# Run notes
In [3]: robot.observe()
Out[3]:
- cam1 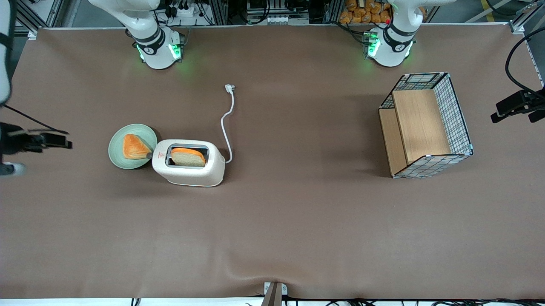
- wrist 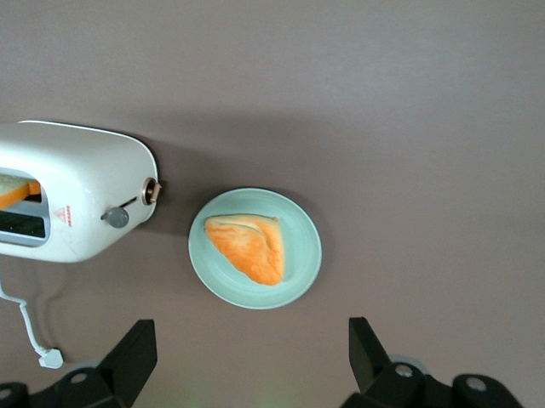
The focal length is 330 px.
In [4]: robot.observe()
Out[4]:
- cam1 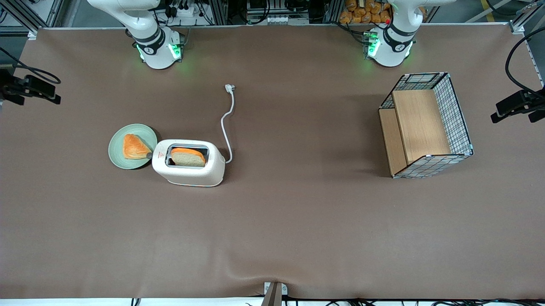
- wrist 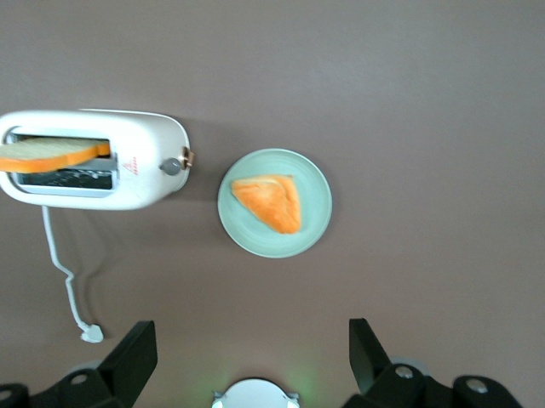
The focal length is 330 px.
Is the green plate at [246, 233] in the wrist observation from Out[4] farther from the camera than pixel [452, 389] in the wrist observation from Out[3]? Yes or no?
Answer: yes
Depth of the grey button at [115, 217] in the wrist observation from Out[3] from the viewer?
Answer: 356 mm
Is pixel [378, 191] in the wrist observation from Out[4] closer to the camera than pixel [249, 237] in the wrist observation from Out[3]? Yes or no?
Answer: no
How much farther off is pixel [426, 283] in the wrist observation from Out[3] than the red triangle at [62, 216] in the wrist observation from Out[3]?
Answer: 163 mm
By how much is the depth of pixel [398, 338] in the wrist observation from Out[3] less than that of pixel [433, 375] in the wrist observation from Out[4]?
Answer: 155 mm
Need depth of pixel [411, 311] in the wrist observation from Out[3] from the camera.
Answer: 525 mm
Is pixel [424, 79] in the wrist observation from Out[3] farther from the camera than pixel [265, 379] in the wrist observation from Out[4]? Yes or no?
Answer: no
